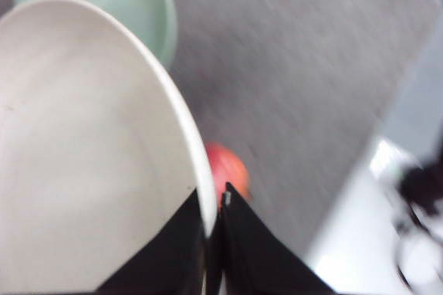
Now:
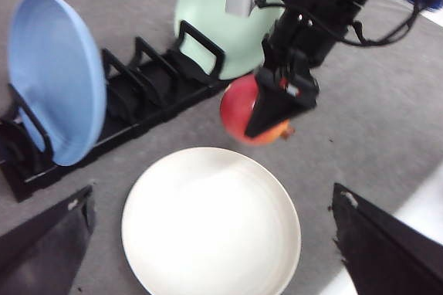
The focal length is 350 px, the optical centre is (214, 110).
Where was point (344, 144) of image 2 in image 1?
[270, 156]
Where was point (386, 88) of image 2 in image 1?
[308, 59]
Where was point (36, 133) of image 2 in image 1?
out of view
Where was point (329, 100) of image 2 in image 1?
[248, 95]
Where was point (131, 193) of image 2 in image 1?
out of view
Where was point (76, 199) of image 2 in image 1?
on the gripper
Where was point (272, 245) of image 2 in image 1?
out of view
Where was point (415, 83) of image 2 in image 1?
[338, 44]
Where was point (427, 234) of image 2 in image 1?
[364, 251]
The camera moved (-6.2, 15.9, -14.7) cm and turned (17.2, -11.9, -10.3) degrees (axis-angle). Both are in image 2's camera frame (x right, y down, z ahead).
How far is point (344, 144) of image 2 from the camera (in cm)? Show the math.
Match in image 1: (270, 156)
Lens distortion: small
Without the rotation = (270, 156) rotated by (-17.2, 11.9, 10.3) degrees = (337, 296)
Shift in y = 296 - 144 = 152 px
Pixels from centre = 296 - 110 = 186 px
Depth = (focal length * move down - pixels from centre * move ahead) / shift = (350 * 15.9 - 186 * (-14.7)) / 152 = (5565 - (-2734.2)) / 152 = 8299.2 / 152 = 54.6 cm
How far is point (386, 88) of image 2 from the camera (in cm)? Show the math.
Match in image 1: (308, 59)
Lens distortion: small
Without the rotation = (308, 59) rotated by (-17.2, 11.9, 10.3) degrees = (392, 191)
Shift in y = 191 - 88 = 103 px
Pixels from centre = 191 - 110 = 81 px
Depth = (focal length * move down - pixels from centre * move ahead) / shift = (350 * 15.9 - 81 * (-14.7)) / 103 = (5565 - (-1190.7)) / 103 = 6755.7 / 103 = 65.6 cm
